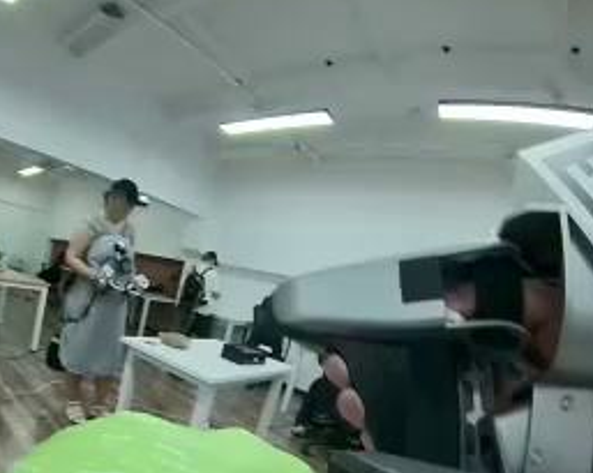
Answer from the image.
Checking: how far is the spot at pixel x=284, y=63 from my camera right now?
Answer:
3421 mm
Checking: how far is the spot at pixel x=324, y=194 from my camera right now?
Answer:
4759 mm
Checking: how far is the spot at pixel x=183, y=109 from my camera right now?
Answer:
4162 mm
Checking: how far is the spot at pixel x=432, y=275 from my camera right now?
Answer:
157 mm
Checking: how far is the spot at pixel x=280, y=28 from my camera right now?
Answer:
2987 mm
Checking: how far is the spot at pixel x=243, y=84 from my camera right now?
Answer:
3738 mm
